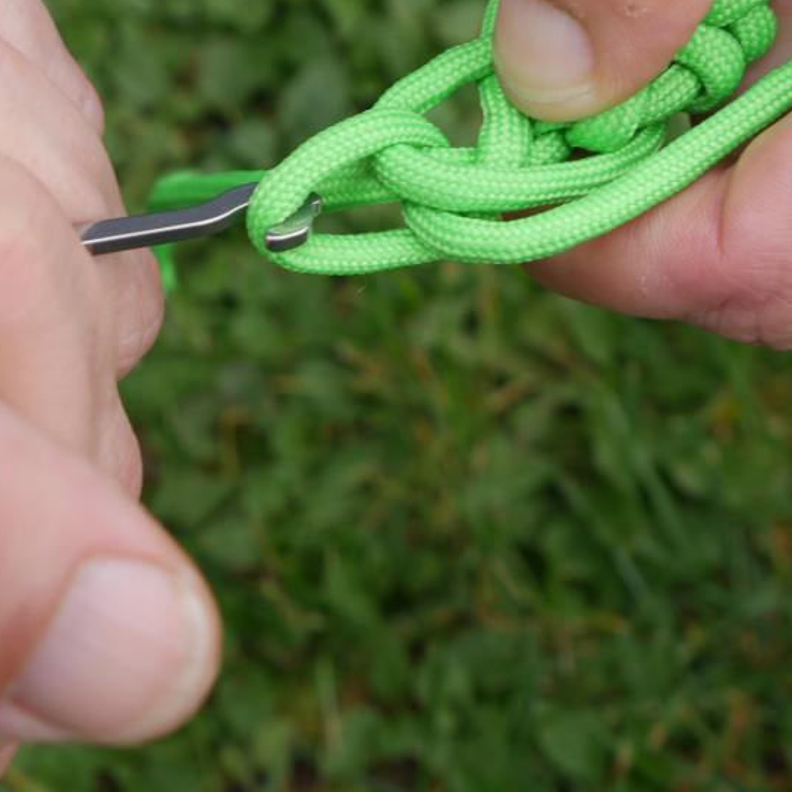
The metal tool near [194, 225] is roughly 3 mm across.
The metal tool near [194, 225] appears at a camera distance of 218 mm.
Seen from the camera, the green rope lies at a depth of 233 mm.
